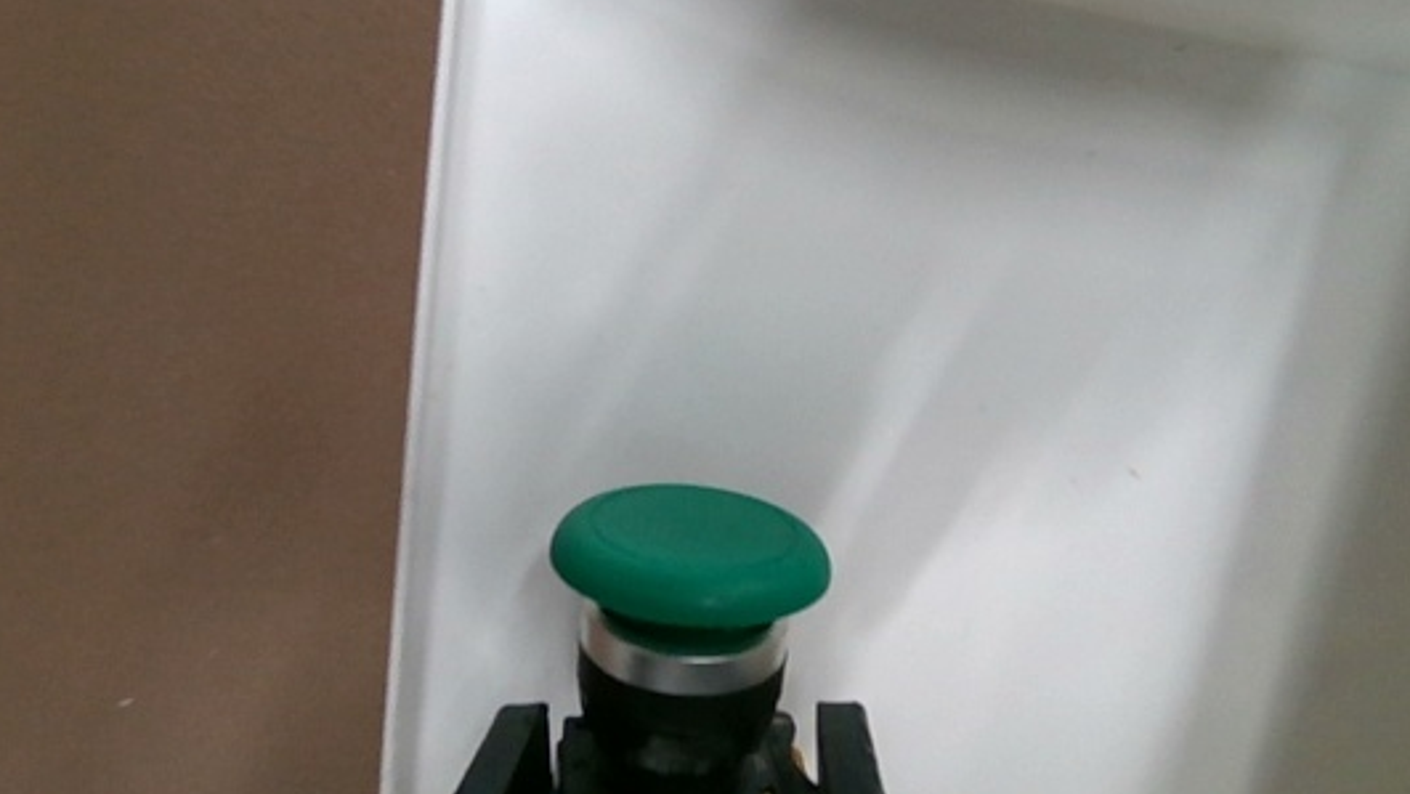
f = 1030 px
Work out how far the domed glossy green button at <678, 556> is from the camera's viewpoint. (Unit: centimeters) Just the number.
13.1
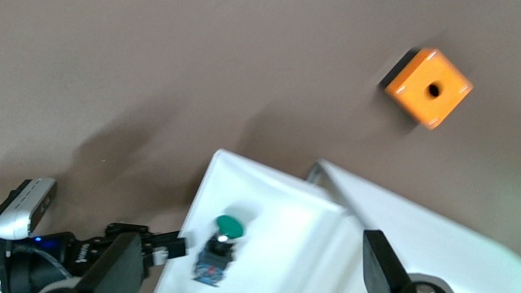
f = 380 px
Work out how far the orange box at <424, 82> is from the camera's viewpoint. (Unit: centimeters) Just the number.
48.2
